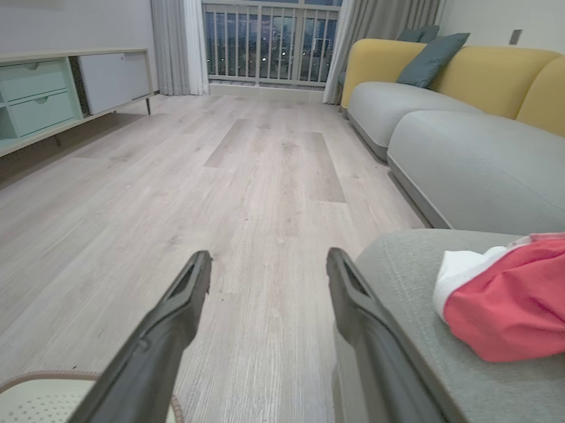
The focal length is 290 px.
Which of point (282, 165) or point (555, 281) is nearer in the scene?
point (555, 281)

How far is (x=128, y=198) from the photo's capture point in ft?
4.092

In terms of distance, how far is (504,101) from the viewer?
1.640m

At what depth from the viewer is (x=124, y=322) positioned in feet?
2.311

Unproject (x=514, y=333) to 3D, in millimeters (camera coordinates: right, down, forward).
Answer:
(192, 101, 249)

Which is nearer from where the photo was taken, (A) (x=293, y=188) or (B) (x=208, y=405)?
(B) (x=208, y=405)

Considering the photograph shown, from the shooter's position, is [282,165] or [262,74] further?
[262,74]

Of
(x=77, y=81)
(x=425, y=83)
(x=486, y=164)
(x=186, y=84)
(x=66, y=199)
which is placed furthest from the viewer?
(x=186, y=84)

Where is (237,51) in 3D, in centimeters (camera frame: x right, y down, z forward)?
(-58.1, -205.5, 372.0)

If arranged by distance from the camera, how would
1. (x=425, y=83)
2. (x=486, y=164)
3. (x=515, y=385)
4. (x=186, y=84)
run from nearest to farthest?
(x=515, y=385) < (x=486, y=164) < (x=425, y=83) < (x=186, y=84)

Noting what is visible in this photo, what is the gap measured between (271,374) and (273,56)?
12.924ft

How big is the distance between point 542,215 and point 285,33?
12.456 feet

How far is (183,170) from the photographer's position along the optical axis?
1.552m

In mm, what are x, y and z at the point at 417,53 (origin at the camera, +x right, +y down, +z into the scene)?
(1174, -1382, 2593)

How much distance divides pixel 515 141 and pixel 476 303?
3.348ft

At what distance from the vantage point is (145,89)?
2.380 meters

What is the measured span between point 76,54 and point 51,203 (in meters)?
0.928

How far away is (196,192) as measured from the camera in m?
1.337

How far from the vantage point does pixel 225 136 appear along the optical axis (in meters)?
2.175

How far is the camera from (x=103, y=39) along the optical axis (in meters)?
2.345

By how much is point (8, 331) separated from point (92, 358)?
24.1cm

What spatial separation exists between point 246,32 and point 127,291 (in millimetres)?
3772

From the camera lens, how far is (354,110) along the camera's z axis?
8.187 feet
